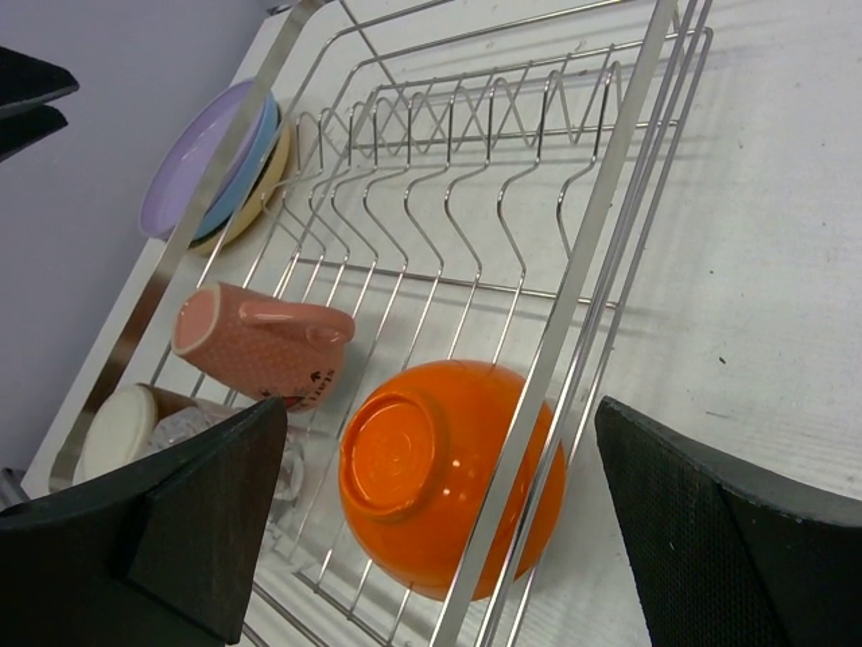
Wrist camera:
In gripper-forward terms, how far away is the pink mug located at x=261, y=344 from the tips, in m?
0.106
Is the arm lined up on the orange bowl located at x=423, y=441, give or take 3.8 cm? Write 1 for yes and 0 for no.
0
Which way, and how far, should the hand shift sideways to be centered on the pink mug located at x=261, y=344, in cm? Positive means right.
-10.1
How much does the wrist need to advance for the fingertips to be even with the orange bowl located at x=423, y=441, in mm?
23
